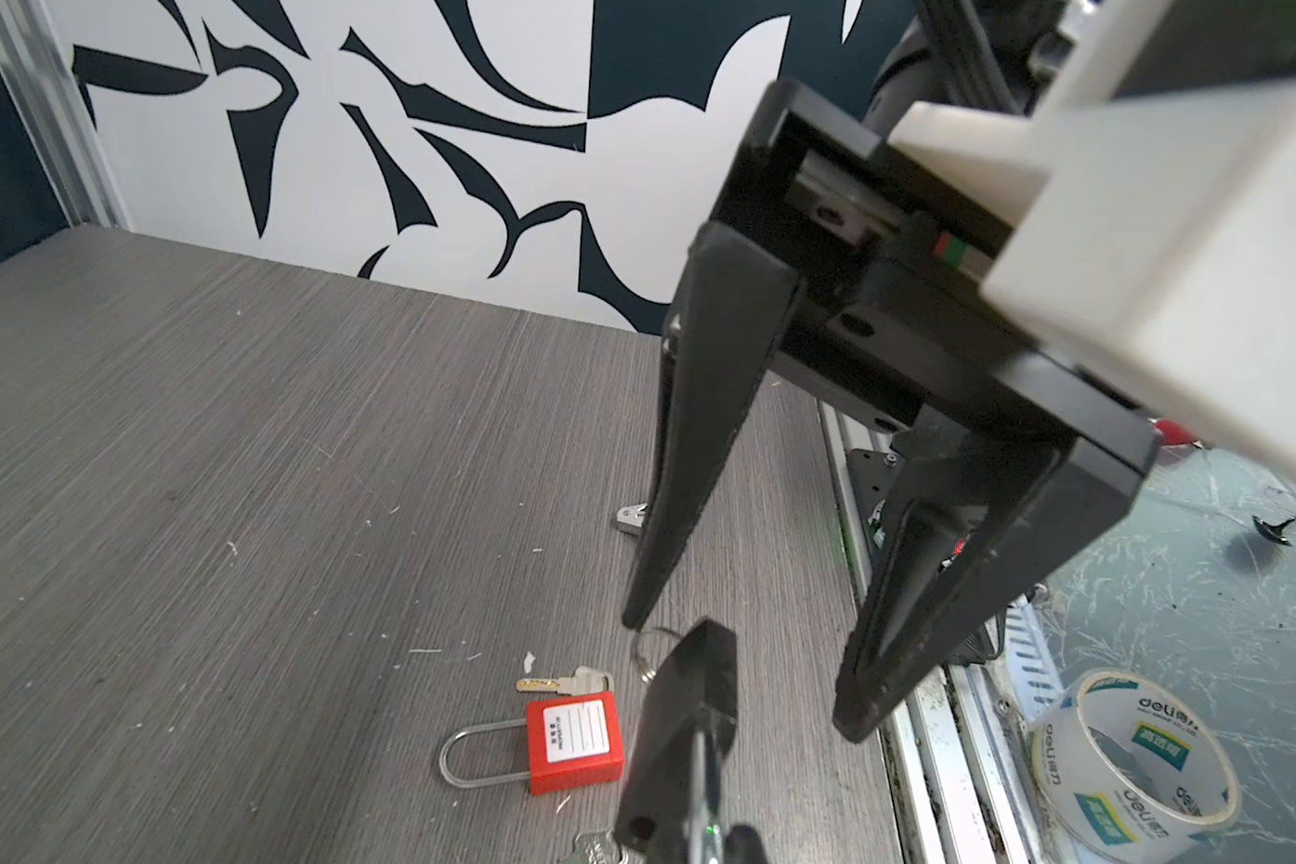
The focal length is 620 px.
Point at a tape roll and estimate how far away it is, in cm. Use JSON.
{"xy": [1069, 751], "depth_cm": 34.1}
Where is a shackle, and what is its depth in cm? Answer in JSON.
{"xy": [709, 853], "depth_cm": 8.3}
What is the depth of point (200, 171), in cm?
61.1
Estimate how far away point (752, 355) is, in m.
0.117
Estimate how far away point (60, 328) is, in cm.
47.8
